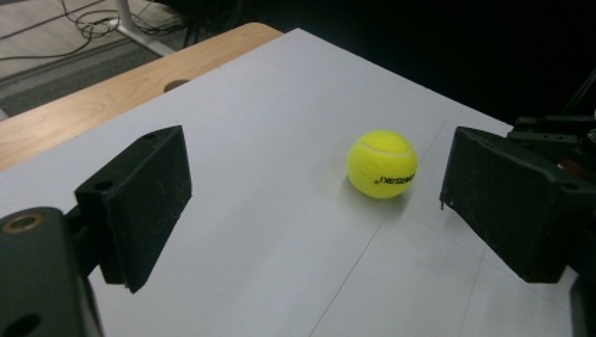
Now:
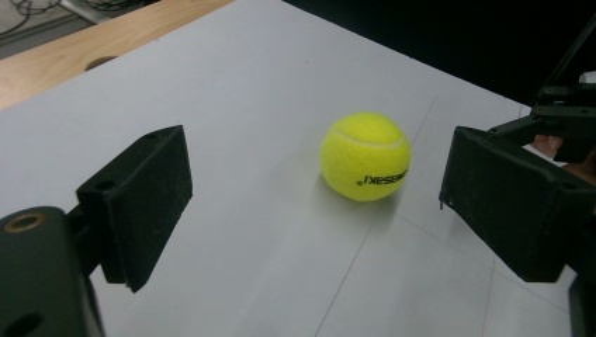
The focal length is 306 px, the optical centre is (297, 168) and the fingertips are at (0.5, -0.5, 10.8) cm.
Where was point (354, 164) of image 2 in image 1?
[373, 168]
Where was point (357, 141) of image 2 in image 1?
[376, 151]
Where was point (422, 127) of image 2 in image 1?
[431, 145]
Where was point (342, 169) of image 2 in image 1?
[363, 171]
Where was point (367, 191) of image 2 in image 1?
[382, 189]
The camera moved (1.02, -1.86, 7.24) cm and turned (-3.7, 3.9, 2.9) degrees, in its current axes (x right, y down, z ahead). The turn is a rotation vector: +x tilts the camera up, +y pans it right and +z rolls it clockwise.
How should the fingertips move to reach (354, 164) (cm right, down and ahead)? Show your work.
In image 1: (373, 168)
Lens distortion: small
With the camera's turn undone = (373, 168) rotated by (3.7, -3.9, -2.9) degrees = (351, 145)
Shift in y = 145 - 164 = -19 px
Pixels from centre = 145 - 168 = -23 px
Depth = (focal length · move down - pixels from centre · move ahead) / shift = (306 · (-1.86) - (-23) · 7.24) / (-19) = (-569.16 - (-166.52)) / (-19) = -402.64 / (-19) = 21.2 cm
Right of the camera = (x - centre x) · depth / focal length = (354 - 297) · 21.2 / 306 = 3.9 cm
Down from the camera = (y - centre y) · depth / focal length = (164 - 168) · 21.2 / 306 = -0.3 cm
From the fingertips = (right, down, depth) - fingertips = (3.9, -0.3, 21.2) - (0.5, -0.5, 10.8) = (3.4, 0.2, 10.4) cm
Between the fingers? no
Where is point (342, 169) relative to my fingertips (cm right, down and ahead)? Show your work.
In image 1: (363, 171)
Lens distortion: small
With the camera's turn undone = (363, 171) rotated by (3.7, -3.9, -2.9) degrees = (341, 149)
Shift in y = 149 - 169 = -20 px
Pixels from centre = 149 - 168 = -19 px
Depth = (focal length · move down - pixels from centre · move ahead) / shift = (306 · (-1.86) - (-19) · 7.24) / (-20) = (-569.16 - (-137.56)) / (-20) = -431.6 / (-20) = 21.6 cm
Right of the camera = (x - centre x) · depth / focal length = (342 - 297) · 21.6 / 306 = 3.2 cm
Down from the camera = (y - centre y) · depth / focal length = (169 - 168) · 21.6 / 306 = 0.1 cm
From the fingertips = (right, down, depth) - fingertips = (3.2, 0.1, 21.6) - (0.5, -0.5, 10.8) = (2.7, 0.6, 10.8) cm
Between the fingers? no
